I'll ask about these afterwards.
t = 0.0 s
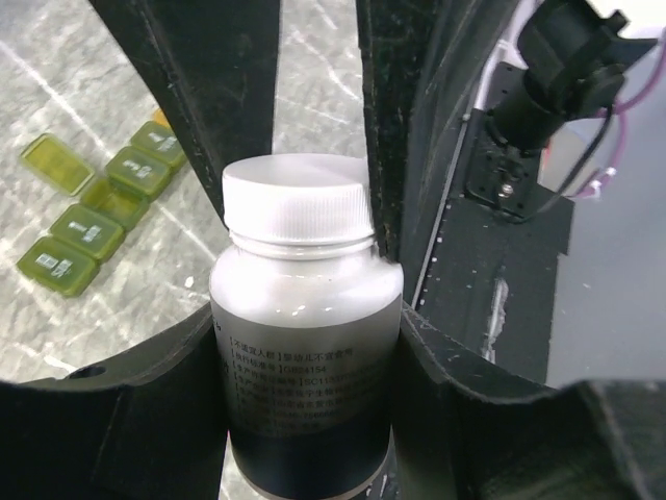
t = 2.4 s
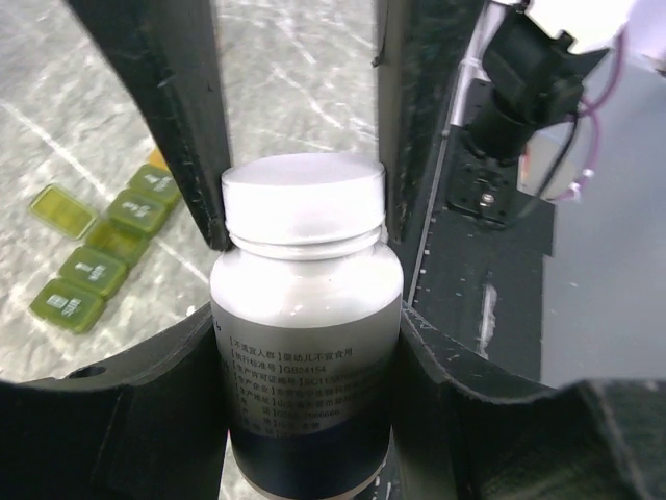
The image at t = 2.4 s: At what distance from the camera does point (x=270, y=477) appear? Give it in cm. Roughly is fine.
11 centimeters
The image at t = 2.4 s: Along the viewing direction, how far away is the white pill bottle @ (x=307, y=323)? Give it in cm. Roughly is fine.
8 centimeters
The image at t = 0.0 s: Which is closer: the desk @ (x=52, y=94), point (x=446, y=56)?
point (x=446, y=56)
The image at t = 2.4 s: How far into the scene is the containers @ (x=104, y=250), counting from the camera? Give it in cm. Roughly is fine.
32 centimeters
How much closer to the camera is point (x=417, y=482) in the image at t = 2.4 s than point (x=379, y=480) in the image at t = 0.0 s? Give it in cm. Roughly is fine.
18 centimeters
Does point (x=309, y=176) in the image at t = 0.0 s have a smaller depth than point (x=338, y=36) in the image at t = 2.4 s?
yep
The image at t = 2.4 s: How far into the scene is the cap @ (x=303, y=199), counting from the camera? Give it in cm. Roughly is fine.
8 centimeters
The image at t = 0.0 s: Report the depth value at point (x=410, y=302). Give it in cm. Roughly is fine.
33 centimeters
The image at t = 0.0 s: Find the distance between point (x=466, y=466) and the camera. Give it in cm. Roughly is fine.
6 centimeters
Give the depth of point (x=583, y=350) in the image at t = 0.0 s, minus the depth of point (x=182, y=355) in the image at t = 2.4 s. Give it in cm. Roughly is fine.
25 centimeters
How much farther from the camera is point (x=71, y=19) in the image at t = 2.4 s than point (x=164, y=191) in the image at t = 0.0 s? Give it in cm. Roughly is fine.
12 centimeters
